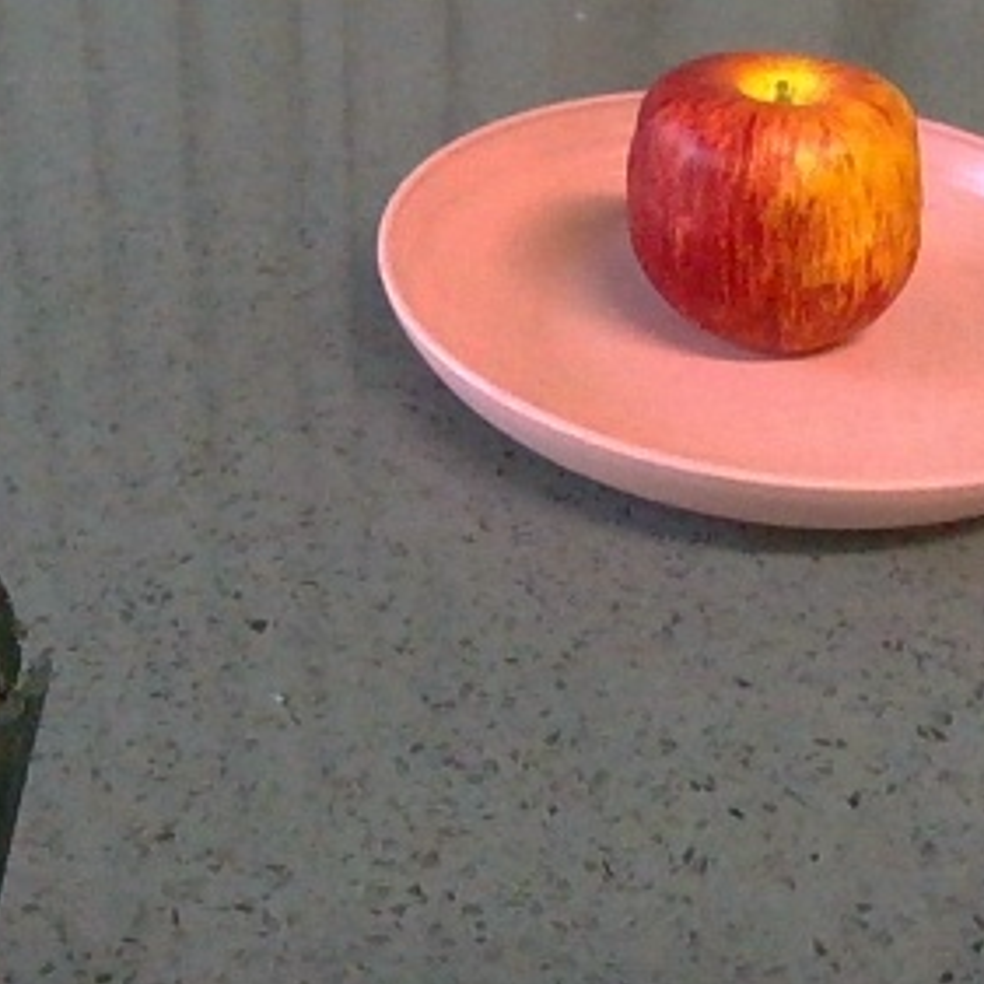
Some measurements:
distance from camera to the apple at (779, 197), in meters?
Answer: Roughly 0.304 m from the viewpoint.
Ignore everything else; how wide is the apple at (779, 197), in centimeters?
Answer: Probably around 6.7 cm.
